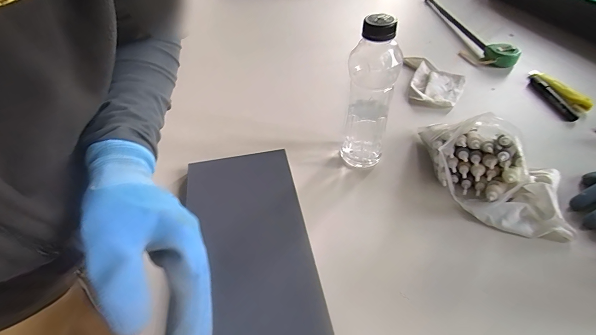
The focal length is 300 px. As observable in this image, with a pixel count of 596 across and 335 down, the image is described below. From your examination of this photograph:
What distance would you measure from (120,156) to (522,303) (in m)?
0.450

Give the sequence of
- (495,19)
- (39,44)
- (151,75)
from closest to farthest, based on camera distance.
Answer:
1. (39,44)
2. (151,75)
3. (495,19)

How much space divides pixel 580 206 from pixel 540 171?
0.066 meters

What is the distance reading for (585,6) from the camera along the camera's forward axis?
2.795ft

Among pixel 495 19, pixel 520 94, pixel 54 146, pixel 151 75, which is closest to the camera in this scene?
pixel 54 146

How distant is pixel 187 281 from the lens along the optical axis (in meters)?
0.216

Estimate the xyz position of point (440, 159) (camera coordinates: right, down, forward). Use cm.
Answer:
(20.6, -1.1, 43.5)

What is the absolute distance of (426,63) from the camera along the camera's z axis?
27.24 inches

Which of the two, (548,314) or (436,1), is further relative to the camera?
(436,1)

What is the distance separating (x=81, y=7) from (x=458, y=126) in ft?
1.427

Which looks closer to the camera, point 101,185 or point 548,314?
point 101,185

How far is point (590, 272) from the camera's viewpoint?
1.220ft

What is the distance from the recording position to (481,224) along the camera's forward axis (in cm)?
41.5

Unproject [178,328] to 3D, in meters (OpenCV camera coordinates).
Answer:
(-0.084, 0.113, 0.211)

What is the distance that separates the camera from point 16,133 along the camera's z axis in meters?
0.176

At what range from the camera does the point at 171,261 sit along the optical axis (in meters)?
0.219

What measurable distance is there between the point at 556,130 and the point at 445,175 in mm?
325

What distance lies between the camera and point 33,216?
7.80 inches

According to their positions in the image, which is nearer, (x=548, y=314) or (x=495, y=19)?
(x=548, y=314)

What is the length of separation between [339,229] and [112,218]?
0.993 ft

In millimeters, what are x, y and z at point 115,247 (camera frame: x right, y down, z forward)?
(-120, 53, 198)

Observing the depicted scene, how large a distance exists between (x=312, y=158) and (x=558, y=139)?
1.510 feet

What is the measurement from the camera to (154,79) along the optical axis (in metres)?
0.304
